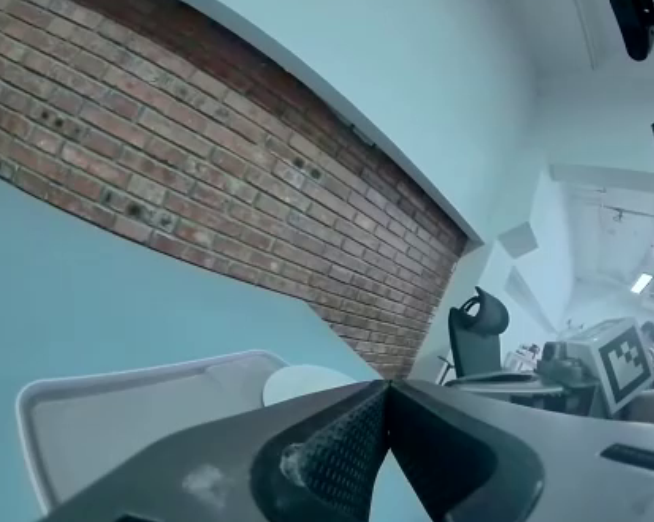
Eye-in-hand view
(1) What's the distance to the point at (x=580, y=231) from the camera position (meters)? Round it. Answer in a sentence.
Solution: The estimated depth of the point at (x=580, y=231) from the camera is 2.41m.
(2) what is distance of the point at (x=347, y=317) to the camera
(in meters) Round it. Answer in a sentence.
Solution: The depth of the point at (x=347, y=317) is 1.06m.
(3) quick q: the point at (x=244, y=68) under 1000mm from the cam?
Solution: Yep
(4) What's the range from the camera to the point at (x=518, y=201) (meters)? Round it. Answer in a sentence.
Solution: The depth of the point at (x=518, y=201) is 1.11m.
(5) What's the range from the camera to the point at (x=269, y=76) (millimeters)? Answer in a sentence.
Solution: Looking through the camera, the point at (x=269, y=76) is about 682mm away.
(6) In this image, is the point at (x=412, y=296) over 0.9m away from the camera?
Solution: Yep
